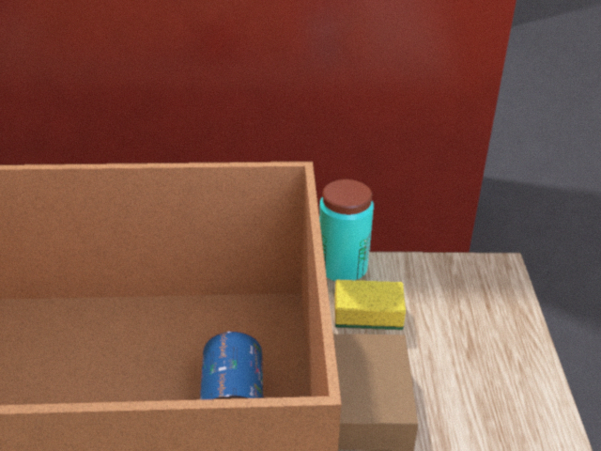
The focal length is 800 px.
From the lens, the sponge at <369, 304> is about forty-three inches away.
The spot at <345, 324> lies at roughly forty-three inches from the camera.
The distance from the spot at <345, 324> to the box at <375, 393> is seven inches.
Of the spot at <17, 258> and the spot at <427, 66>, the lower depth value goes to the spot at <17, 258>.
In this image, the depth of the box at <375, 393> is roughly thirty-seven inches.
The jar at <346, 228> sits forty-four inches from the camera.
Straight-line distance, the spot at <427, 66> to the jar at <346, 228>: seventeen inches.
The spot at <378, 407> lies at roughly thirty-seven inches from the camera.
